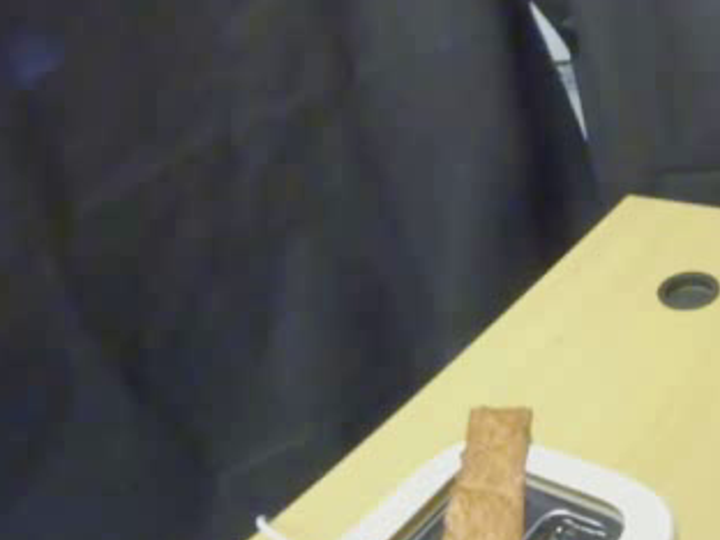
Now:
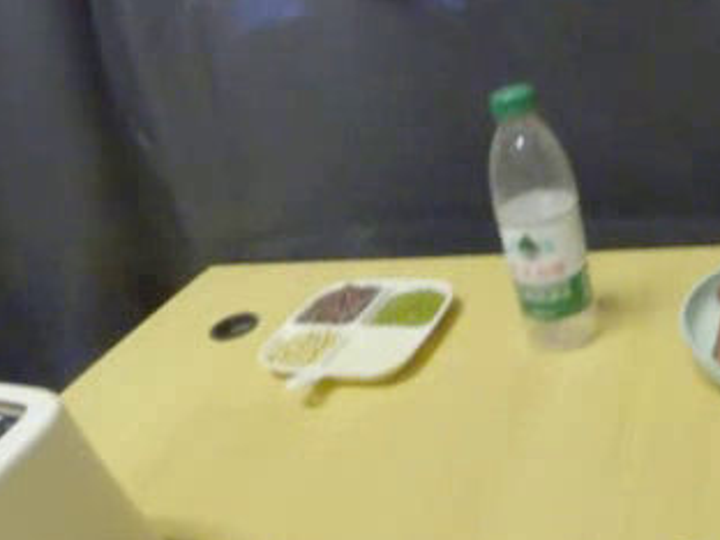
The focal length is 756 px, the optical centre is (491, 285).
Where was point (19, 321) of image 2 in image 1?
[396, 238]
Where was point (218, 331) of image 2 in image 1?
[665, 292]
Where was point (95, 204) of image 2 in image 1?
[496, 109]
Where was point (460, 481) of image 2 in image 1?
out of view
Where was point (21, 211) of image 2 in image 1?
[407, 113]
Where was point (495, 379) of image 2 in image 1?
out of view
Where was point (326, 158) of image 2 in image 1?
out of view
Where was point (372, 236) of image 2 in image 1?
out of view
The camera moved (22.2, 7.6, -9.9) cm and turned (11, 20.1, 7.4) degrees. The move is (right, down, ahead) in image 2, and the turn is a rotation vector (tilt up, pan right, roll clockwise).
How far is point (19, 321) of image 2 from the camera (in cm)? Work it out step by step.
In image 1: (396, 238)
Lens distortion: too large to triangulate
Estimated depth ≈ 84.3 cm
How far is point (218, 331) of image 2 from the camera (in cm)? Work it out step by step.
In image 1: (665, 292)
Lens distortion: too large to triangulate
Estimated depth ≈ 74.9 cm
